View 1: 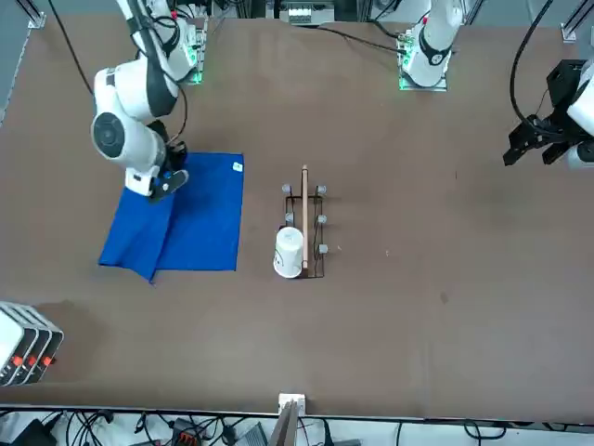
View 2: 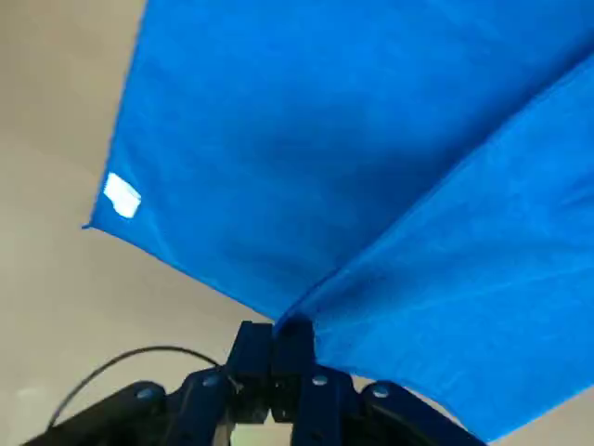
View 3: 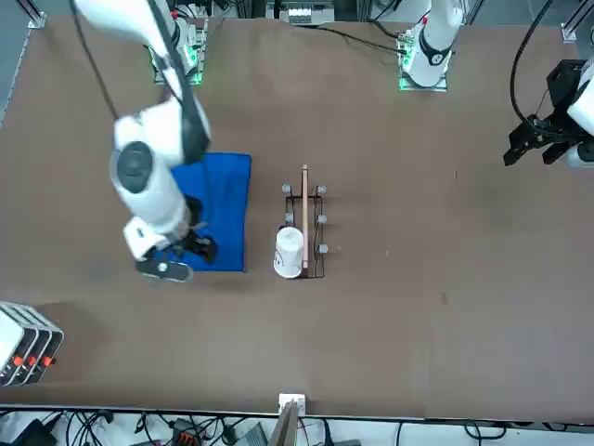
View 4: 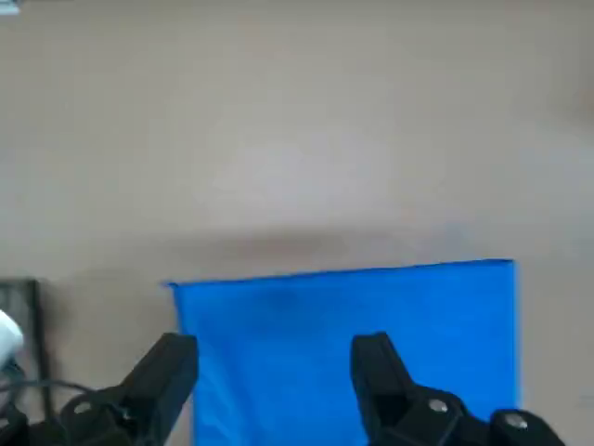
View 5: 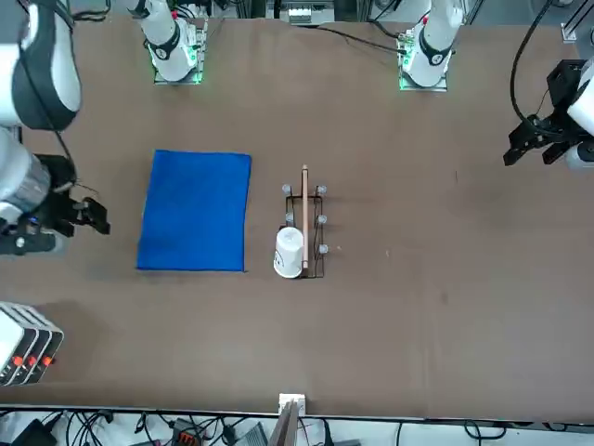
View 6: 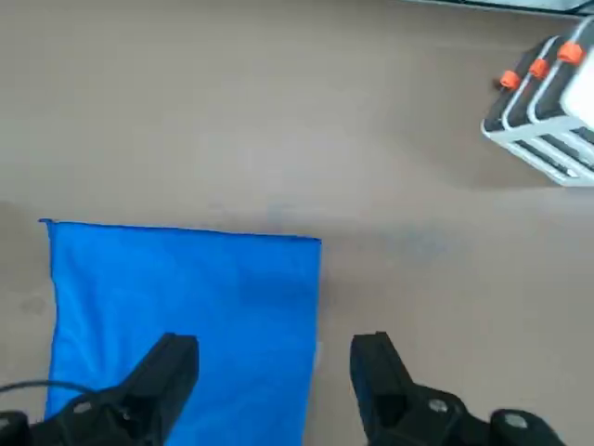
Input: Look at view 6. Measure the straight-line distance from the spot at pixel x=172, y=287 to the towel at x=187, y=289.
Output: 2.0 cm
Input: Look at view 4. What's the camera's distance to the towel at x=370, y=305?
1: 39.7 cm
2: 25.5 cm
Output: 1: 39.7 cm
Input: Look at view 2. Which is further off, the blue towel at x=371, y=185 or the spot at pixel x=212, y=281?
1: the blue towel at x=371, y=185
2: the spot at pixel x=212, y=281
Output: 2: the spot at pixel x=212, y=281
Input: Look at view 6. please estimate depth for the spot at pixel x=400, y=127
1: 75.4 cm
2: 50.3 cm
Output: 2: 50.3 cm
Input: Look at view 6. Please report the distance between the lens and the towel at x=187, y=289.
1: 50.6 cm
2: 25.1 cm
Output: 1: 50.6 cm
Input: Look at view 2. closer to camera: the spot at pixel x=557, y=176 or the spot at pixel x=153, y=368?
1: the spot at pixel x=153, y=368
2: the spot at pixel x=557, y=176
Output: 2: the spot at pixel x=557, y=176
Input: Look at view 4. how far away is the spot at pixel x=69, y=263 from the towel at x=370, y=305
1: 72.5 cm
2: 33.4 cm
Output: 2: 33.4 cm
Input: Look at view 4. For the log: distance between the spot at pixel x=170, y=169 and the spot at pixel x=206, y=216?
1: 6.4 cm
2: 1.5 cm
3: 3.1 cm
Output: 1: 6.4 cm
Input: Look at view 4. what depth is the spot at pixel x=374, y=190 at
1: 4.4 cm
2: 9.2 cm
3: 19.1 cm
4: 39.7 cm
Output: 4: 39.7 cm
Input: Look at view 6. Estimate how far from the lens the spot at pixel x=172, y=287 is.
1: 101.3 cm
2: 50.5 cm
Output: 2: 50.5 cm
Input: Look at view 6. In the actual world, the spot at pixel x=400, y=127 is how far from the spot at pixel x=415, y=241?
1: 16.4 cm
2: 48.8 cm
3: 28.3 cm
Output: 1: 16.4 cm
